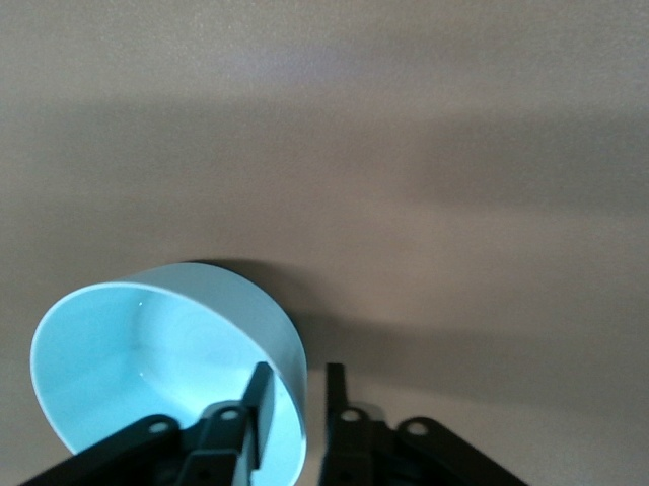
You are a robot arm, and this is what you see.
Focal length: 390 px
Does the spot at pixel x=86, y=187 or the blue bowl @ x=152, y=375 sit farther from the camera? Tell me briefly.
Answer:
The more distant is the blue bowl @ x=152, y=375.
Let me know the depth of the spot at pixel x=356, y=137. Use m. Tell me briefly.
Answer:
It's 0.144 meters away.
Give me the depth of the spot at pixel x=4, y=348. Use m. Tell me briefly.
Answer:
Its depth is about 0.227 meters.
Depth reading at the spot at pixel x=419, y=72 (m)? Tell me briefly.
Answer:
The spot at pixel x=419, y=72 sits about 0.132 meters away.
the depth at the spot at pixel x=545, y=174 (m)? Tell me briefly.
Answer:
Roughly 0.136 meters from the viewpoint.
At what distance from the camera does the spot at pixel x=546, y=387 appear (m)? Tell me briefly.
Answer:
0.165 meters from the camera.
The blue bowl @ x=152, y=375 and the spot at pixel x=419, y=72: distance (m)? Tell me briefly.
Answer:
They're about 0.193 meters apart.
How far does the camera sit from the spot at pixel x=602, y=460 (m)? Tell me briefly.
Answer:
0.171 meters or so.
